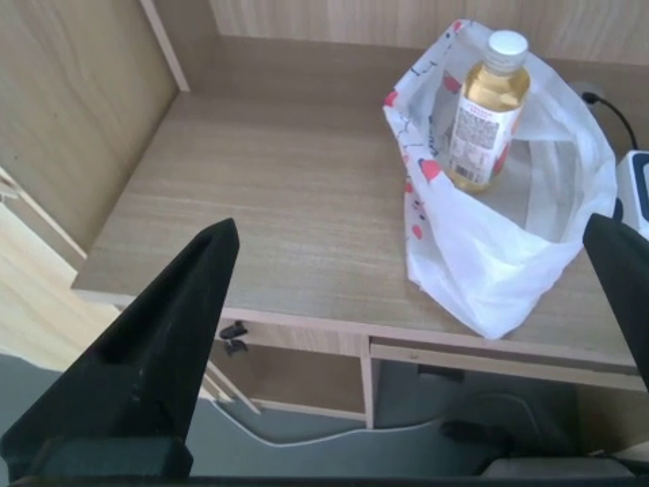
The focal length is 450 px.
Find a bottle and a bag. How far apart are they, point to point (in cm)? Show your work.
Bottle: pixel (495, 87), depth ≈ 40.8 cm
Bag: pixel (492, 241), depth ≈ 35.4 cm
Difference in the image plane ≈ 14.5 cm
Depth difference = 40.8 - 35.4 = 5.4 cm
Straight-line distance = sqrt(difference in the image plane^2 + depth difference^2) = sqrt(14.5^2 + 5.4^2) = 15.5 cm
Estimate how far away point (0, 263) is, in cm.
51.7
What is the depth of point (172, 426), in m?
0.09
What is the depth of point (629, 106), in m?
0.60
